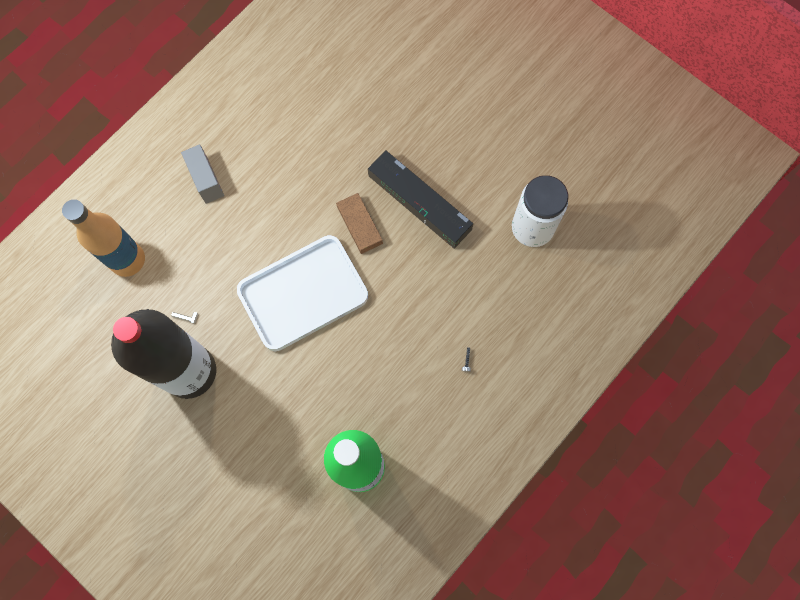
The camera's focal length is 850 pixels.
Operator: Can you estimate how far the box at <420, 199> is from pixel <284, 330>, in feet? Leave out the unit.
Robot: 1.0
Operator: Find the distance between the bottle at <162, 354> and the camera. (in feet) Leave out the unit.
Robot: 3.6
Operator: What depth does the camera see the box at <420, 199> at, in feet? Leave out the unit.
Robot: 4.5
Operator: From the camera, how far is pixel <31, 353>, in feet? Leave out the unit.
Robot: 4.4
